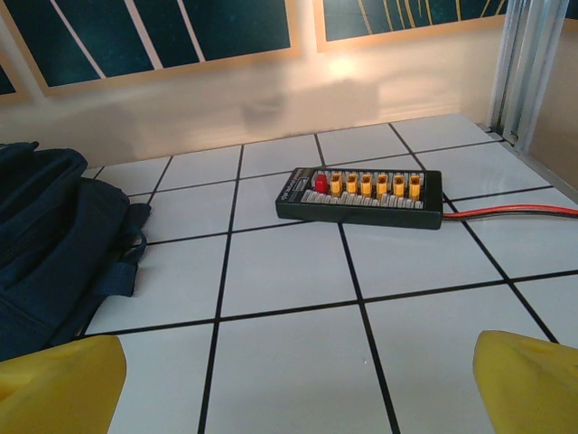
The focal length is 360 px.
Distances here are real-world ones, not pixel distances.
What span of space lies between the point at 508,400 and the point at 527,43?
1.521 feet

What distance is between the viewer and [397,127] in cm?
46.5

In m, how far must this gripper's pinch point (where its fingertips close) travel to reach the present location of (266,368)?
0.13

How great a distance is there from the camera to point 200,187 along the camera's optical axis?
0.41 meters

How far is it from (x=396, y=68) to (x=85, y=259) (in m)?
0.40

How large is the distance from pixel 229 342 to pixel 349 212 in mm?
147

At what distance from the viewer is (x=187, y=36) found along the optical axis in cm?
41.7

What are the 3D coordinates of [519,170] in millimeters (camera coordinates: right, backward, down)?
(225, -344, -49)

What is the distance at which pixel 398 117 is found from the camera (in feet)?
1.56

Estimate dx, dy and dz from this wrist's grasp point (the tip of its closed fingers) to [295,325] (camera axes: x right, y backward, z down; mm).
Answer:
(3, -142, 35)

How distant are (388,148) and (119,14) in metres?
0.34

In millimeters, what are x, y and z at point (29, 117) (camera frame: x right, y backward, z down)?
(-342, -466, -135)

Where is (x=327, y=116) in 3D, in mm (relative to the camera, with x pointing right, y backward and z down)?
(51, -472, -139)

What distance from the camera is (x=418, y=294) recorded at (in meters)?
0.24

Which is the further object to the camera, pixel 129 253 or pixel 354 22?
pixel 354 22

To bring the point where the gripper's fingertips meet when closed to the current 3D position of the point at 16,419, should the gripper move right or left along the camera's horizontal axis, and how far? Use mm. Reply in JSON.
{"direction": "left", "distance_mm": 48}

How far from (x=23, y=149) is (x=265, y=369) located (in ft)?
0.97

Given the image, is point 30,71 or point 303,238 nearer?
point 303,238

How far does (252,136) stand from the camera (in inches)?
19.14

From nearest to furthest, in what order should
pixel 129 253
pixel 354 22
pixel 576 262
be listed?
1. pixel 576 262
2. pixel 129 253
3. pixel 354 22

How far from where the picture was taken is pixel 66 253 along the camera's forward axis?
0.798 ft

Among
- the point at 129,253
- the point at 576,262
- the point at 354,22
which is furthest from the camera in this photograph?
the point at 354,22

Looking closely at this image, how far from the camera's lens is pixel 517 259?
25.4 cm

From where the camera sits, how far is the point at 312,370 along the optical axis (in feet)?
0.68

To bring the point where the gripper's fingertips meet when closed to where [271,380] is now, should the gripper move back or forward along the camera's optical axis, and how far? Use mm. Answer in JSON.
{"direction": "forward", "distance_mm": 113}

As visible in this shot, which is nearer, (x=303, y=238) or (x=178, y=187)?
(x=303, y=238)

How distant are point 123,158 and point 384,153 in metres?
0.36
